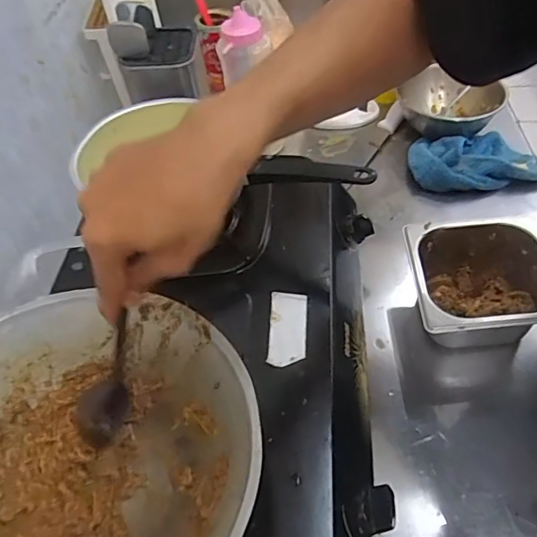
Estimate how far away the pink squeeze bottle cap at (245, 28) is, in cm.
71.0
